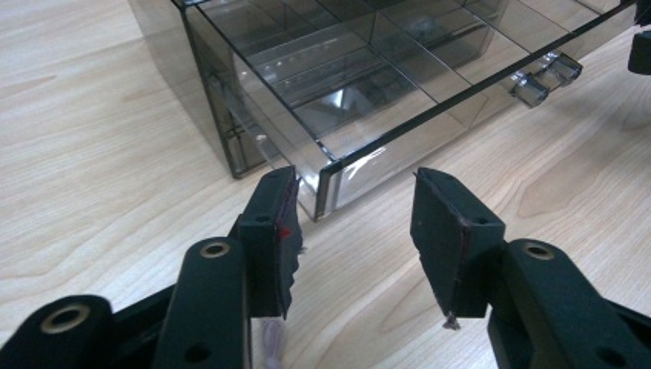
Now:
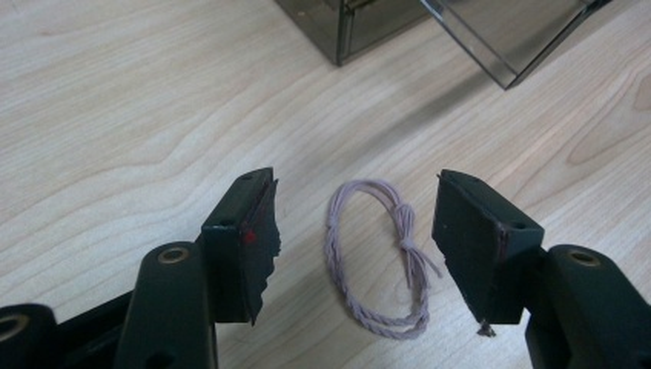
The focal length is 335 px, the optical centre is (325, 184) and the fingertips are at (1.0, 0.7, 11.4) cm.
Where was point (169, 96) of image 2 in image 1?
[74, 207]
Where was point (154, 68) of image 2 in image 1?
[67, 180]
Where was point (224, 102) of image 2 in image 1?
[125, 213]
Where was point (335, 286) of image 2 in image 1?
out of view
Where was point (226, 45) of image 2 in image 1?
[140, 159]
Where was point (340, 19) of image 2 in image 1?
[223, 142]
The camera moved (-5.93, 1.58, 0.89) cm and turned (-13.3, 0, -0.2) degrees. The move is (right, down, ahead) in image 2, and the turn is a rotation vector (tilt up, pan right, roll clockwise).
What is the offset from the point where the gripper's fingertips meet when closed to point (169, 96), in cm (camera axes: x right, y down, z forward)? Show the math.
In image 1: (74, 207)
Lens distortion: small
With the camera's turn undone = (74, 207) rotated by (13.3, 0, 0.2) degrees = (71, 128)
Shift in x = 71 - 169 = -98 px
Pixels from centre = 71 - 325 = -254 px
Depth = (focal length * move right - pixels from centre * move ahead) / shift = (335 * (-5.93) - (-254) * 0.89) / (-98) = (-1986.55 - (-226.06)) / (-98) = -1760.49 / (-98) = 18.0 cm
Right of the camera = (x - centre x) * depth / focal length = (169 - 325) * 18.0 / 335 = -8.4 cm
Down from the camera = (y - centre y) * depth / focal length = (96 - 184) * 18.0 / 335 = -4.7 cm
Offset = (right, down, depth) - fingertips = (-8.4, -4.7, 18.0) - (1.0, 0.7, 11.4) = (-9.4, -5.4, 6.6) cm
If I closed now, would that point be between the fingertips? no
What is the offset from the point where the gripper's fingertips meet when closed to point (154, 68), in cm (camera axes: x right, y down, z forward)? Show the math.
In image 1: (67, 180)
Lens distortion: small
With the camera's turn undone = (67, 180) rotated by (13.3, 0, 0.2) degrees = (59, 100)
Shift in x = 59 - 154 = -95 px
Pixels from centre = 59 - 325 = -266 px
Depth = (focal length * move right - pixels from centre * move ahead) / shift = (335 * (-5.93) - (-266) * 0.89) / (-95) = (-1986.55 - (-236.74)) / (-95) = -1749.81 / (-95) = 18.4 cm
Right of the camera ~ -9.5 cm
Down from the camera ~ -6.5 cm
Offset = (right, down, depth) - fingertips = (-9.5, -6.5, 18.4) - (1.0, 0.7, 11.4) = (-10.5, -7.2, 7.0) cm
If I closed now, would that point be between the fingertips? no
